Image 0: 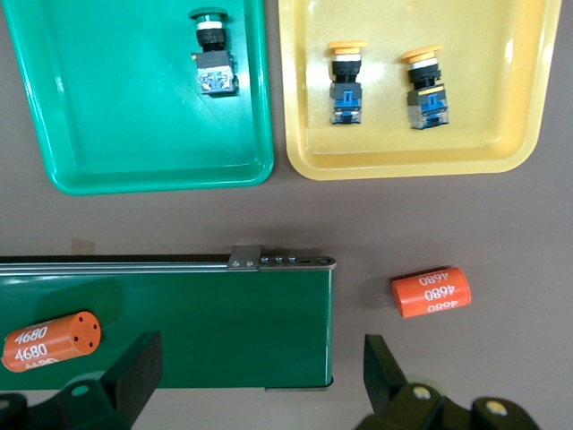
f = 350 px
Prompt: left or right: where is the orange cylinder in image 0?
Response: left

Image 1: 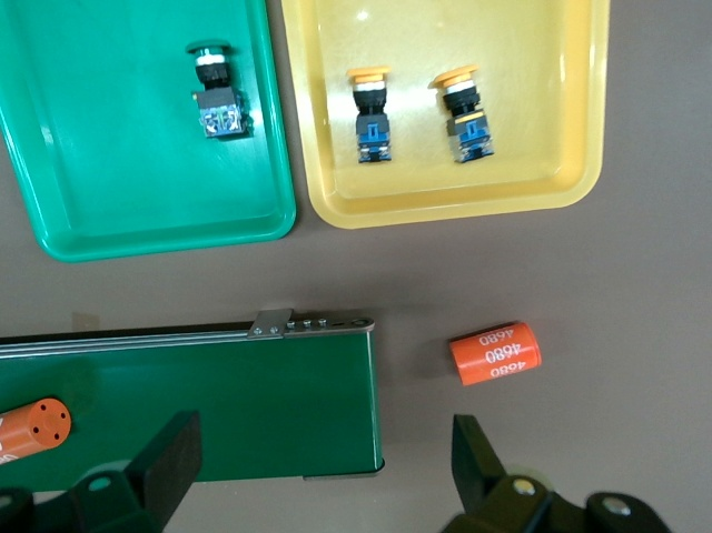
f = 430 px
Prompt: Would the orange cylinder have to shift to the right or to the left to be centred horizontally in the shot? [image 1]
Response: left

